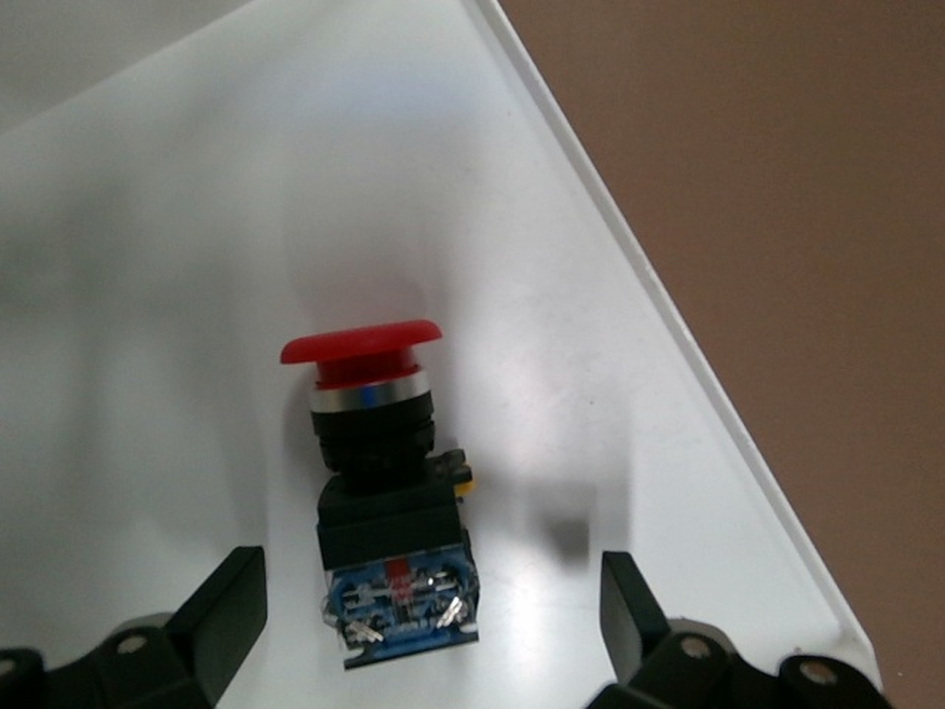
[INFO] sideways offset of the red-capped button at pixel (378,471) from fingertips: Left by 13 millimeters.
